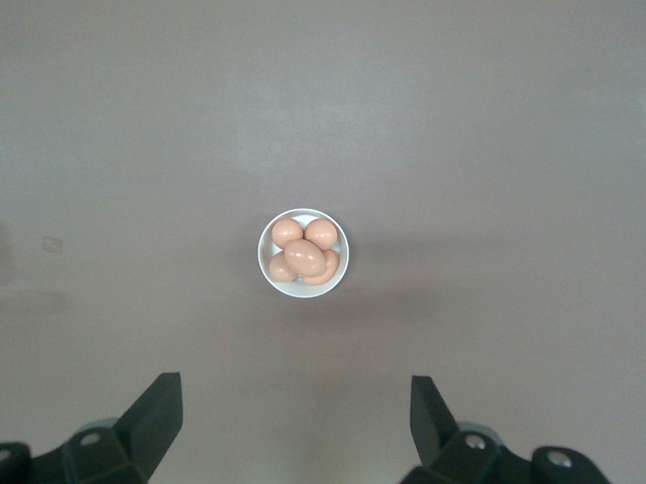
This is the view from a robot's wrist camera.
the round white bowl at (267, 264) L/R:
left
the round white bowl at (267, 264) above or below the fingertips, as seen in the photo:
above
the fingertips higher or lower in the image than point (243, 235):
lower
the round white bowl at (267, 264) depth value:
529mm
